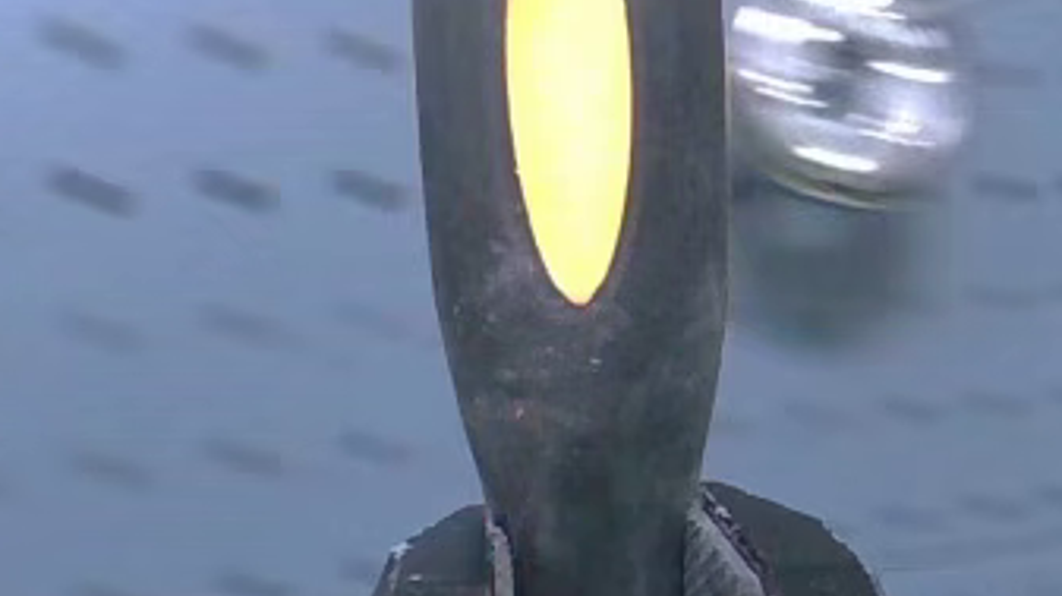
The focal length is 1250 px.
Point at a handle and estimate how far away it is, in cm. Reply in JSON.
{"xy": [568, 58], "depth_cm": 8.8}
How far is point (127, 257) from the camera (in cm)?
23.9
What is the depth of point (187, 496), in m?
0.248
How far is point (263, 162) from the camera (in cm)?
24.5
